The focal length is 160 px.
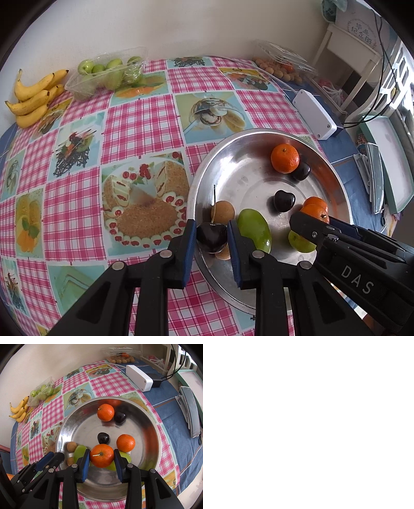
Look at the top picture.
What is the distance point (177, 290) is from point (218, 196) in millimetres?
118

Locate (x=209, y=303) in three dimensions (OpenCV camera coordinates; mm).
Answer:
(0, 130, 133)

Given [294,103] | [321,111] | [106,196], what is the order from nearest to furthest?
[106,196] → [321,111] → [294,103]

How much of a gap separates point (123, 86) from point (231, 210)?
318 millimetres

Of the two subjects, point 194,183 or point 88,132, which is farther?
point 88,132

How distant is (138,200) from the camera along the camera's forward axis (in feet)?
0.562

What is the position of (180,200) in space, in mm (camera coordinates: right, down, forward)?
(-34, 21, 179)

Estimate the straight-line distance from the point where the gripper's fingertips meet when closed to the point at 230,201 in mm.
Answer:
61

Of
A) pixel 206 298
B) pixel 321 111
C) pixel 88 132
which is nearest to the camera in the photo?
pixel 206 298

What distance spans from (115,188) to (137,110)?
0.140 m

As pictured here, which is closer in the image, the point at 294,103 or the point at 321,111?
the point at 321,111

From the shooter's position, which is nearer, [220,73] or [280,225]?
[280,225]

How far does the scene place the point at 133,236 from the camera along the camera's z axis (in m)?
0.154

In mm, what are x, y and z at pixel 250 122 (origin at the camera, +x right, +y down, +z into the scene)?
(68, -99, 246)

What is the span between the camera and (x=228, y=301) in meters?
0.111

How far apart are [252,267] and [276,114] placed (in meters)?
0.286

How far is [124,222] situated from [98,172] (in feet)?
0.265

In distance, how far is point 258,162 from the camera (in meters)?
0.212

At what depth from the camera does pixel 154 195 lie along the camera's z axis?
177mm

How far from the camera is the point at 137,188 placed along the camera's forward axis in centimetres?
17.7

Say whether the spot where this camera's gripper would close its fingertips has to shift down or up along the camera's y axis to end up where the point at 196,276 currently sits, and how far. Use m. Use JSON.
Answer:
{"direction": "down", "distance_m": 0.064}

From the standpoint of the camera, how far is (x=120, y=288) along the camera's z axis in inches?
1.87

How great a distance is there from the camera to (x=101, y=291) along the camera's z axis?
0.044 m

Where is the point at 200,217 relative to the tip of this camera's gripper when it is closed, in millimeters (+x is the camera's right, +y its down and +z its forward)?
(-9, -1, 21)

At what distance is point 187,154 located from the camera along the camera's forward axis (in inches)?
8.01

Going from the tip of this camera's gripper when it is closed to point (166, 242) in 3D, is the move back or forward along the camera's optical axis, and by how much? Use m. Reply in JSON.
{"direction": "forward", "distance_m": 0.027}

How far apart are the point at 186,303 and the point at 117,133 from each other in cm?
24.5
